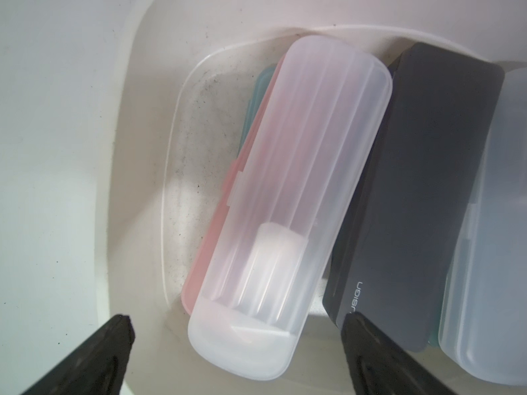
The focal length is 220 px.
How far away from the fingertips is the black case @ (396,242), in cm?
12.8 centimetres
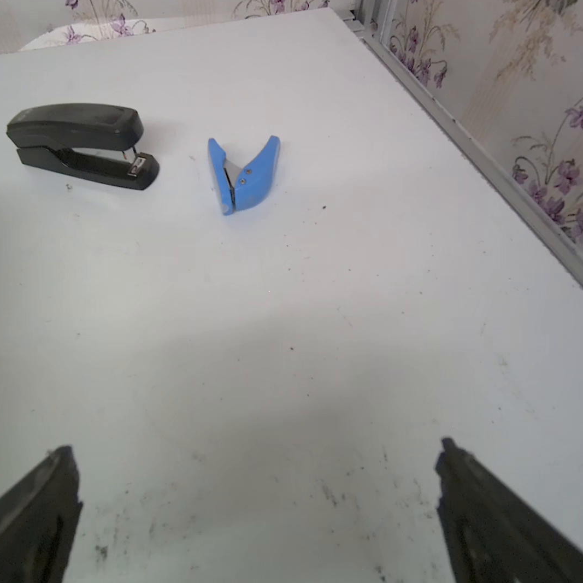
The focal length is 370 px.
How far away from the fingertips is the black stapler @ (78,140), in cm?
22.9 centimetres
